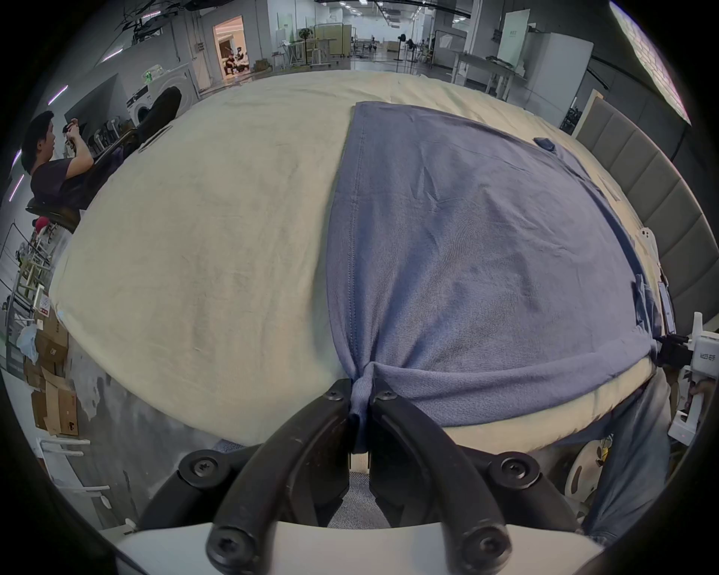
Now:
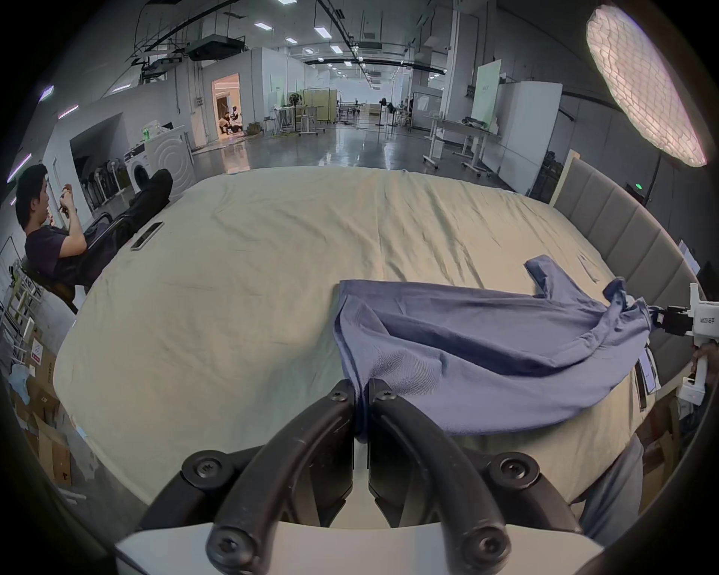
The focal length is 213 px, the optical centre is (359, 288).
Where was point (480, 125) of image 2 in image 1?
[505, 65]
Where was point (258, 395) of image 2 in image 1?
[247, 182]
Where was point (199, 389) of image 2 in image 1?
[184, 197]
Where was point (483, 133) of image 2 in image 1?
[508, 73]
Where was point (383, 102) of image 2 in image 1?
[402, 38]
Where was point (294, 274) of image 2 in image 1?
[304, 113]
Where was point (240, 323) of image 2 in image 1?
[242, 144]
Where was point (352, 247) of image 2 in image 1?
[364, 100]
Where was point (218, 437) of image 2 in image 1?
[188, 231]
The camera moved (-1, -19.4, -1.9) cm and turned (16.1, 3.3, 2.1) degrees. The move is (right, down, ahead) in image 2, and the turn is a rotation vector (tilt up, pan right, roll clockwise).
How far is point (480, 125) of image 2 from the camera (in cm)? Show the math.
In image 1: (505, 65)
Lens distortion: too large to triangulate
Depth by eye ~ 229.2 cm
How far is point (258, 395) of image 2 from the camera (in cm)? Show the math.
In image 1: (247, 182)
Lens distortion: too large to triangulate
Depth by eye ~ 23.5 cm
